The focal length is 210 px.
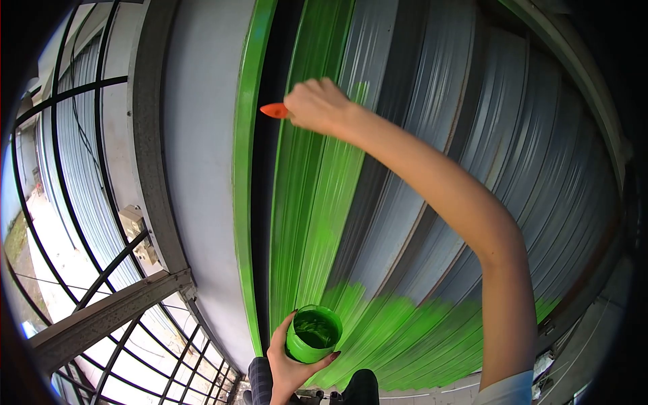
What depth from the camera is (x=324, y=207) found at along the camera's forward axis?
1.613 feet

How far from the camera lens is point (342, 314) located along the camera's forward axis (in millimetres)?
716

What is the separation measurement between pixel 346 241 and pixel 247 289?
337 millimetres

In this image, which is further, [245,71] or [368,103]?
[368,103]

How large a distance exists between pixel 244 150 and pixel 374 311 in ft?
2.201

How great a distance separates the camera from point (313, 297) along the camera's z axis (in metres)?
0.631

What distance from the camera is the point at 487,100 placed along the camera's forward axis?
30.6 centimetres

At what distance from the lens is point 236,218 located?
0.433m

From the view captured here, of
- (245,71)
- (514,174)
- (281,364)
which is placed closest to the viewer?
(281,364)

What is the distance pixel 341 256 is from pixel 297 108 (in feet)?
1.246

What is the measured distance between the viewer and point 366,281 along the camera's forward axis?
580 millimetres

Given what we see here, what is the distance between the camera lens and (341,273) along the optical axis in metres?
0.578

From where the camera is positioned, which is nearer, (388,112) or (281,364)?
(281,364)

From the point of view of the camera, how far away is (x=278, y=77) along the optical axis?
0.331 m

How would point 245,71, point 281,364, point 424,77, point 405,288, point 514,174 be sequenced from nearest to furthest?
point 281,364, point 245,71, point 424,77, point 514,174, point 405,288

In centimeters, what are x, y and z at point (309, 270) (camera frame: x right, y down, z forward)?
(-3.6, 18.1, 60.8)

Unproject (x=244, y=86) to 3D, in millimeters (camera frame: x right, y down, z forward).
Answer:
(-130, -208, 289)

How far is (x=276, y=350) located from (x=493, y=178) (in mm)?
549

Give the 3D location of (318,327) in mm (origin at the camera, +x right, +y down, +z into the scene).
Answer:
(-5, 219, 345)

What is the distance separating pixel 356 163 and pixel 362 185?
0.159 ft

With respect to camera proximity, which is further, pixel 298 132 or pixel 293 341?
pixel 298 132

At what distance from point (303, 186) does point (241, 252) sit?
22.5 centimetres

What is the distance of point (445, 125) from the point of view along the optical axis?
32.4 cm
